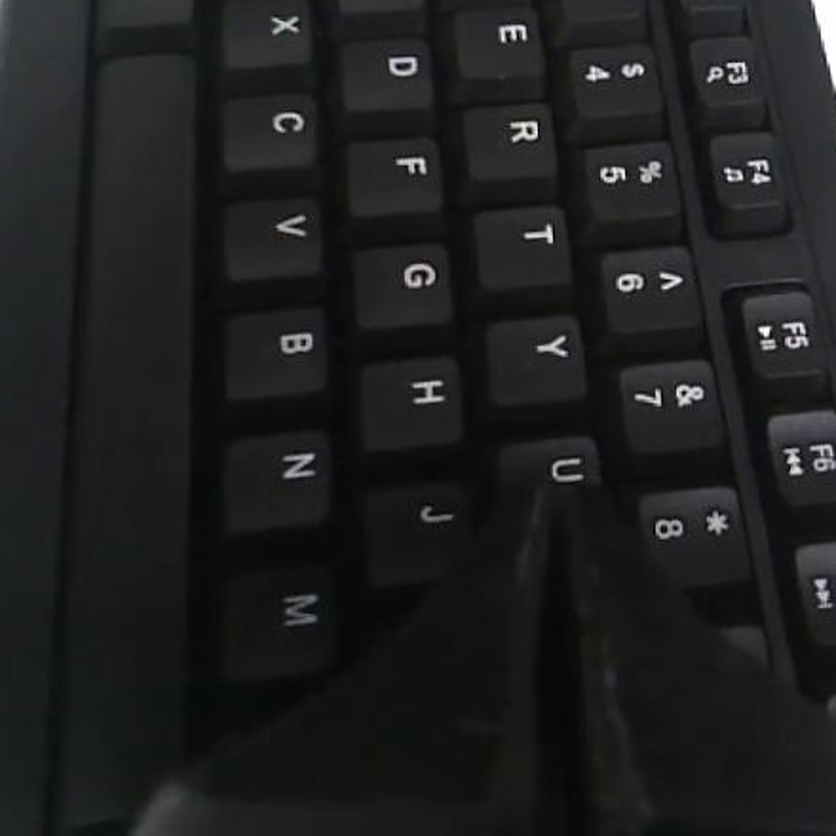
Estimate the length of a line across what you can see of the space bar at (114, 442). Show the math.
Real size ≈ 1.6 cm
Opposite edges: (74, 441), (188, 444)
Size in pixels = √((188 − 74)² + (444 − 441)²) = 114 px
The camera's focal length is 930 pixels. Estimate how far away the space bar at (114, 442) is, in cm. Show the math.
Depth = focal length × real size / size in pixels = 930 × 1.6 / 114 = 13.1 cm
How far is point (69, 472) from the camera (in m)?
0.132
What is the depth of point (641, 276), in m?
0.143
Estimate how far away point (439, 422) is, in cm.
13.4
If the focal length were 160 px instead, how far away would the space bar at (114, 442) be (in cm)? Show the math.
Depth = focal length × real size / size in pixels = 160 × 1.6 / 114 = 2.2 cm
